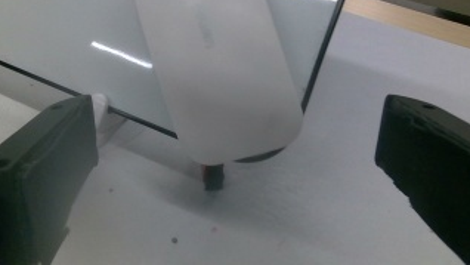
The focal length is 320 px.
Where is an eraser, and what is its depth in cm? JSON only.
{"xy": [212, 36], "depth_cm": 15.5}
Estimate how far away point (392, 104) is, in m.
0.09
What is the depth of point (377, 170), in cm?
21.2
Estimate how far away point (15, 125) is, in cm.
21.0
